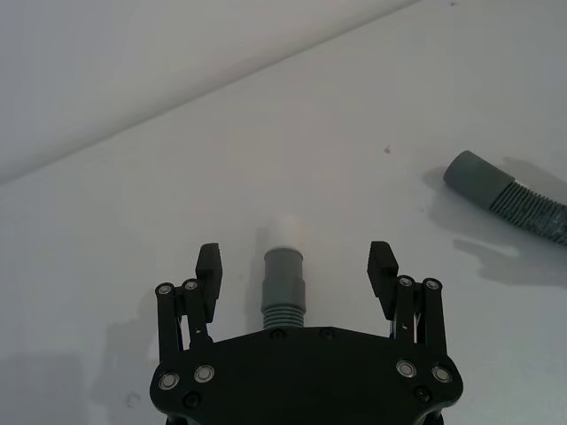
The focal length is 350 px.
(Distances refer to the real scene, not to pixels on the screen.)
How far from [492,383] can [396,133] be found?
211mm

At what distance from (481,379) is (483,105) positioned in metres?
0.267

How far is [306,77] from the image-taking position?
36.4 cm

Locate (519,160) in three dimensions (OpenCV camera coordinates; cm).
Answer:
(20.9, -4.7, 30.5)

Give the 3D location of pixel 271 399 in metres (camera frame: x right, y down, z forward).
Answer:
(-0.003, 0.048, 0.090)

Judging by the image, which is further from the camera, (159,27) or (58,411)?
(159,27)

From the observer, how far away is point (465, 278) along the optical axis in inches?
9.34

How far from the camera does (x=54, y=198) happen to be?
11.42 inches

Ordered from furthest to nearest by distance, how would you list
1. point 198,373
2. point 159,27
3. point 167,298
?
point 159,27 > point 167,298 > point 198,373

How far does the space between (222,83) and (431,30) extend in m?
0.269

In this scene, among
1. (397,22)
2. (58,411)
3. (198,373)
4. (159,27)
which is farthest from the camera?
(397,22)

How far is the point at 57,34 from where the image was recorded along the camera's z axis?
10.12 inches

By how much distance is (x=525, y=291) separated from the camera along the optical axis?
235 mm

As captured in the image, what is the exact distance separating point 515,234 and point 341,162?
143 mm

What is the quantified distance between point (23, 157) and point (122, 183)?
0.320 feet

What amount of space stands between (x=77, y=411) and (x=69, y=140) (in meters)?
0.232

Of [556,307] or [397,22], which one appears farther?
[397,22]

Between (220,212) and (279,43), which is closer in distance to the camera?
(220,212)

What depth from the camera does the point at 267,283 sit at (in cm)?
22.2

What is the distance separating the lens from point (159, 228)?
0.267m

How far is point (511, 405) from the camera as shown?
191mm

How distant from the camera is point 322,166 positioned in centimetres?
29.1

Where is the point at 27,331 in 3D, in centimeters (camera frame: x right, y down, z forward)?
(-16.8, 7.7, 22.6)
